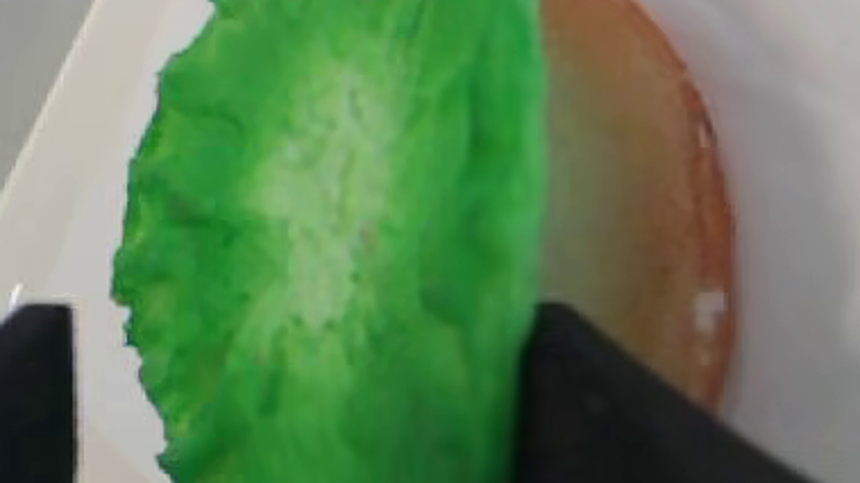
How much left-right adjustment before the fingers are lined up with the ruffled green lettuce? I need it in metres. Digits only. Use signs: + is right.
0.007
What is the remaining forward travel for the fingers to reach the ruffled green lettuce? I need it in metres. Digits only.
0.014
